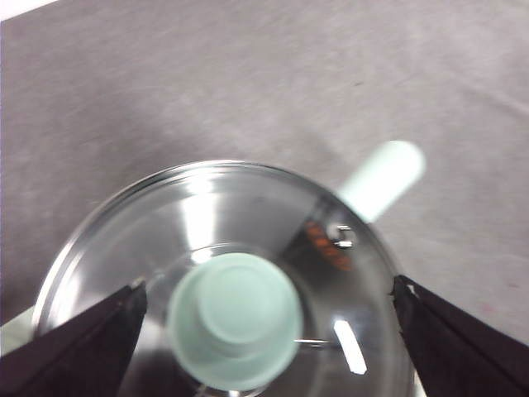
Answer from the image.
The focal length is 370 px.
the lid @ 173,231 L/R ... left
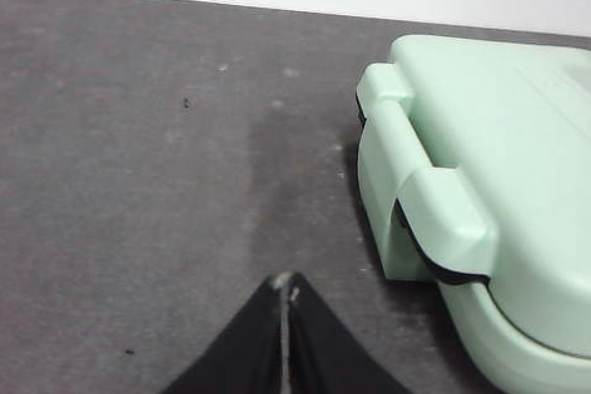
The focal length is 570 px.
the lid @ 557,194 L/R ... right
